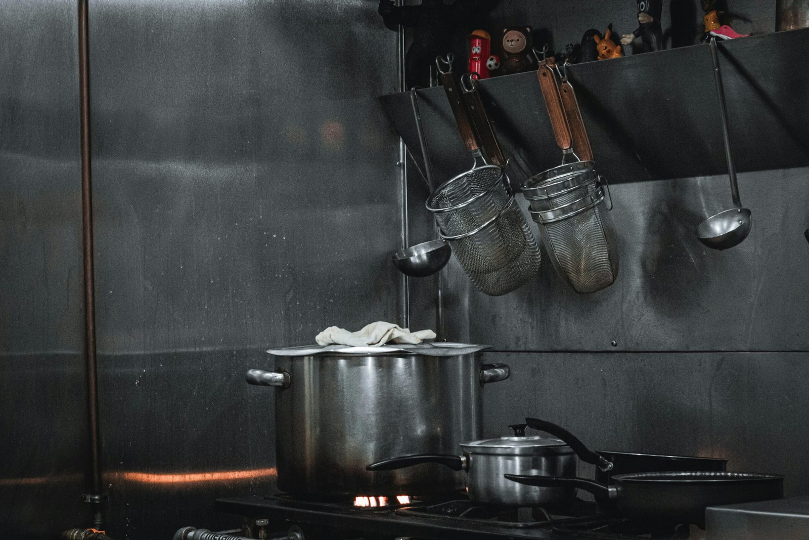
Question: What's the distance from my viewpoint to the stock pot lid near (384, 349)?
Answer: About 2.26 metres.

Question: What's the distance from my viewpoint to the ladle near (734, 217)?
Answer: About 2.49 metres.

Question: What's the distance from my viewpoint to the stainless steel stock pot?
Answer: About 2.26 metres.

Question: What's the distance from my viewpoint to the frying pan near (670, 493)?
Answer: About 1.98 metres.

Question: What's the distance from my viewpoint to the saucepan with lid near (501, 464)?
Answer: About 2.15 metres.

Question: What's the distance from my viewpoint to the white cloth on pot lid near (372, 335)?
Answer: About 2.32 metres.

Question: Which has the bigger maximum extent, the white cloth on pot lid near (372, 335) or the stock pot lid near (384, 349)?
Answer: The stock pot lid.

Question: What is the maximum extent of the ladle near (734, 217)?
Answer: About 0.39 metres.

